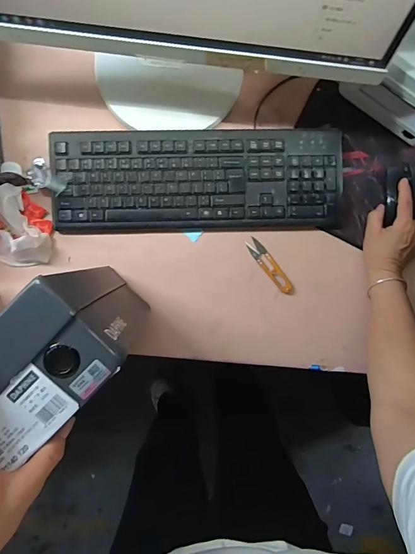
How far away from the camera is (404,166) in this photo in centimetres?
55.9

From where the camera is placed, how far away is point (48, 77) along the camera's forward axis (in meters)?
0.610

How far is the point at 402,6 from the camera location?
38.6 centimetres

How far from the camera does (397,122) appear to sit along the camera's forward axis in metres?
0.540

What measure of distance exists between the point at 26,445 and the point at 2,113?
0.507 m

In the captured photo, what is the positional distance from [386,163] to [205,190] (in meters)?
0.293

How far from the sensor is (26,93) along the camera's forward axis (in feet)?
1.978

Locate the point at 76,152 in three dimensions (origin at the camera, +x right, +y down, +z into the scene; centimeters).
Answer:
(-19.6, -18.6, 54.0)

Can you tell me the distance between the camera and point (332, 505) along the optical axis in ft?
4.099

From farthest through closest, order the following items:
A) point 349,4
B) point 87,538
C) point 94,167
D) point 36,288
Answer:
point 87,538, point 94,167, point 349,4, point 36,288

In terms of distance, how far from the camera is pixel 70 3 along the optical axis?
0.405 metres

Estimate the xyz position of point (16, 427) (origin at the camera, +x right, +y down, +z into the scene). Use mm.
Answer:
(-146, 115, 277)

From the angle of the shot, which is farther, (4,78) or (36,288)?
(4,78)

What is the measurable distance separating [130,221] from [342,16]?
368 mm

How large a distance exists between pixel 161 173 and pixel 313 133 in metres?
0.241

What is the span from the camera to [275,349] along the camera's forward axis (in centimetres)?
57.1

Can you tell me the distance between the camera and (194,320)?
0.584 metres

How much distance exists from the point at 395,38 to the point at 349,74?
0.061 meters

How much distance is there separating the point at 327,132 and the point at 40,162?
0.438 meters

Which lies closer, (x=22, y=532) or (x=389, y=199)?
(x=389, y=199)

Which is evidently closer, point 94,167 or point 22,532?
point 94,167

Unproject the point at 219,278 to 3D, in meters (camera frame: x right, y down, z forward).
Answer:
(0.019, 0.003, 0.582)

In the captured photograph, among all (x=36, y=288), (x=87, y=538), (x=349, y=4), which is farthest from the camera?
(x=87, y=538)
